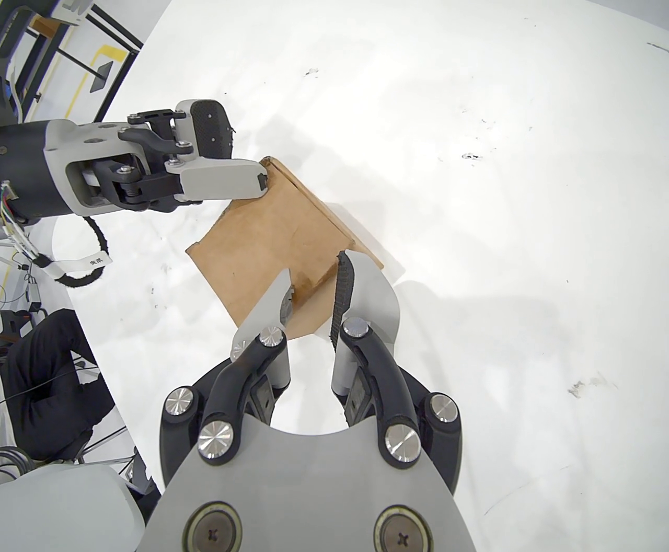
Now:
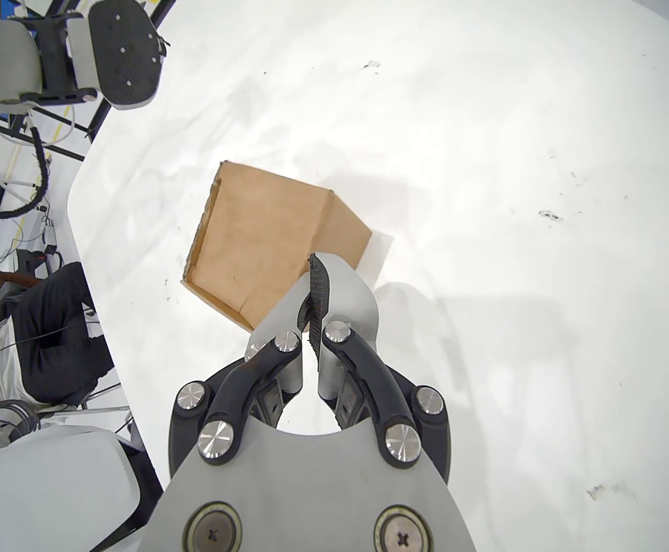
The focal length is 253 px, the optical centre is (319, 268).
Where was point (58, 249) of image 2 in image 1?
[42, 306]
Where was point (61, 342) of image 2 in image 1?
[52, 392]
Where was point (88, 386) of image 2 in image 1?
[83, 435]
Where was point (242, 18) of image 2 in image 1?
[201, 52]
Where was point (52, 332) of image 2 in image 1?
[41, 383]
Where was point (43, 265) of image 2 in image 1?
[28, 323]
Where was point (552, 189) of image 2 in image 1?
[469, 136]
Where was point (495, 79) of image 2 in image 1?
[411, 63]
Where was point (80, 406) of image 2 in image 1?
[77, 461]
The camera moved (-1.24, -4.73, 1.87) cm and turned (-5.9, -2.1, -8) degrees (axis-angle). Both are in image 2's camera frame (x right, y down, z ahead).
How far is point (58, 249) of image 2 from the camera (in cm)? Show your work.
Same point in image 1: (42, 306)
Lens distortion: too large to triangulate
Depth by eye ≈ 180.3 cm
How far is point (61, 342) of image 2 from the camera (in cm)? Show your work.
Same point in image 1: (52, 392)
Lens distortion: too large to triangulate
Depth by eye ≈ 82.3 cm
